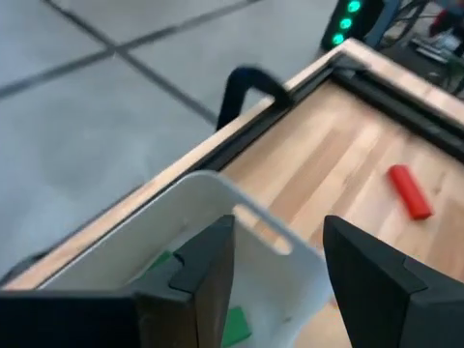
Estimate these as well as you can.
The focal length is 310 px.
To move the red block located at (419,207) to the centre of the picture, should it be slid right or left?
left

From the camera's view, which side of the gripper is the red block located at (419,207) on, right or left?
right

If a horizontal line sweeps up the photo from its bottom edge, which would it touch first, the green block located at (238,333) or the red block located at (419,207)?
the green block

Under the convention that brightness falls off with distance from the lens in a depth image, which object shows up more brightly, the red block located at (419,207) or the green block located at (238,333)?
the green block

